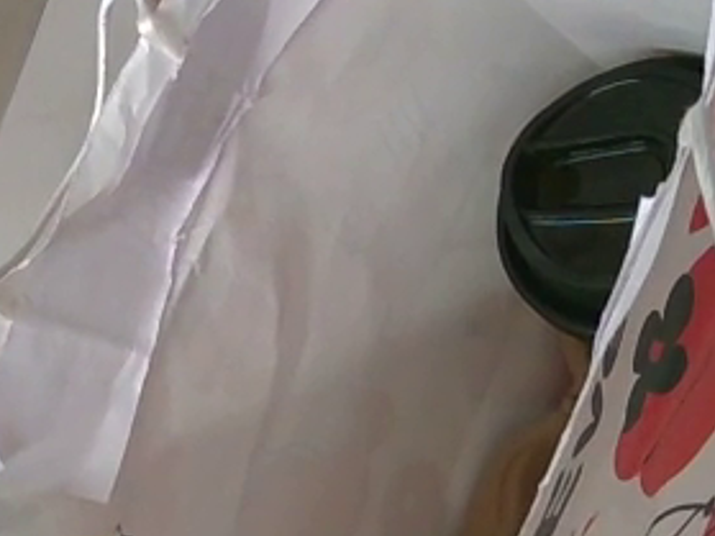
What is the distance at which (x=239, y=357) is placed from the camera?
288 millimetres

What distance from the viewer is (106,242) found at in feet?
0.798

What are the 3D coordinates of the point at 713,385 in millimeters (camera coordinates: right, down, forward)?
(71, 23, 210)

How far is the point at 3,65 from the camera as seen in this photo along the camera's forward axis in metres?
0.839

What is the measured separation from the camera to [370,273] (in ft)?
1.055

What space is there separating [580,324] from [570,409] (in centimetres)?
8.9

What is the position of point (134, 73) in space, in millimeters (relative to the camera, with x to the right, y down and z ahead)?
(-51, -45, 226)

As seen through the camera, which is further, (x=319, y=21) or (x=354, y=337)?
(x=354, y=337)

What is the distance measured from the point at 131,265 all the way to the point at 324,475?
0.108 meters

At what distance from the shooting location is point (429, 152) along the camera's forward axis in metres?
0.318

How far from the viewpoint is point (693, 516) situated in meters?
0.227

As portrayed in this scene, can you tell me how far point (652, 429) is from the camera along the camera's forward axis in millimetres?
192

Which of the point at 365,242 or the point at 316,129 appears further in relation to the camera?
the point at 365,242

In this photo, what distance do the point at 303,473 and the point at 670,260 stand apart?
17.3 centimetres

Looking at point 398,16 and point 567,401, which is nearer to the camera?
point 398,16

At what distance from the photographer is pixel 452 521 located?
0.382 metres

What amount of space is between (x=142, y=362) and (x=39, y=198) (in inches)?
18.50

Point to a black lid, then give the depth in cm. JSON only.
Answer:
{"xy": [600, 196], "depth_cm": 29.6}
